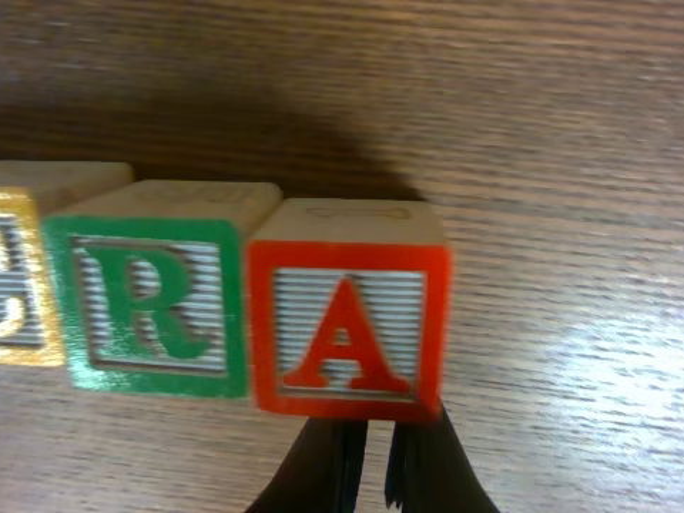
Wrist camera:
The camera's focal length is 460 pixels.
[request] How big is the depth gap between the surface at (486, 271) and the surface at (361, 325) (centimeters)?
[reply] 2.8 centimetres
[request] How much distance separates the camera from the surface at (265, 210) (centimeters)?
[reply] 8.2 centimetres
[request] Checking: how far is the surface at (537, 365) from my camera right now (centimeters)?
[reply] 10.3 centimetres
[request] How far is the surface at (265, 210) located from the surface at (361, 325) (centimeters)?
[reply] 2.7 centimetres
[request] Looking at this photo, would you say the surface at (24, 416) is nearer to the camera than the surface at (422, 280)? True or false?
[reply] False
